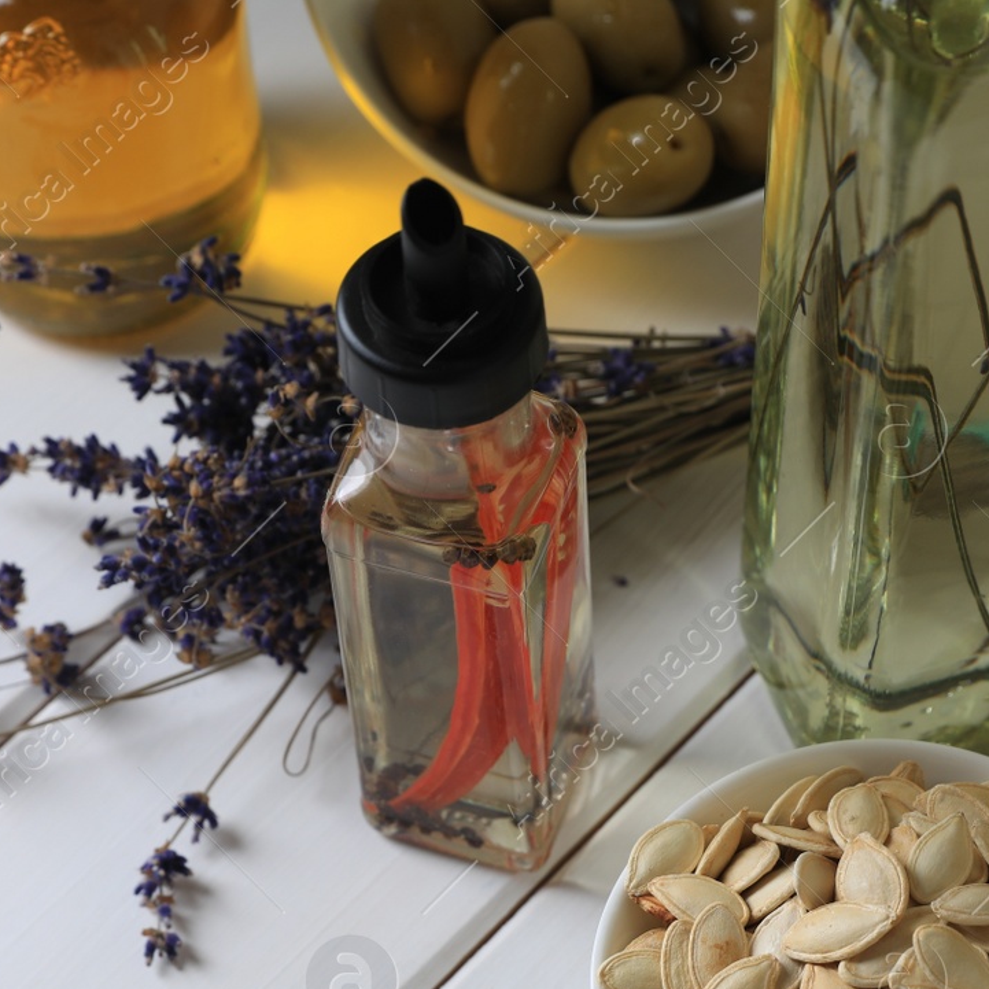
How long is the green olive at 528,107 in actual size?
Roughly 37 millimeters.
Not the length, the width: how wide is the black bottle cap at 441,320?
Roughly 33 millimeters.
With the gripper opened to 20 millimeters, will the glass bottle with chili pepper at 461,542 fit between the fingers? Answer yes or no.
No.
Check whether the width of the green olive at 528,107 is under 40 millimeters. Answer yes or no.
Yes.
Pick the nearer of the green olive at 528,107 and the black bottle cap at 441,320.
The black bottle cap.
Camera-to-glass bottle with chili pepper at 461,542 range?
Roughly 522 millimeters.
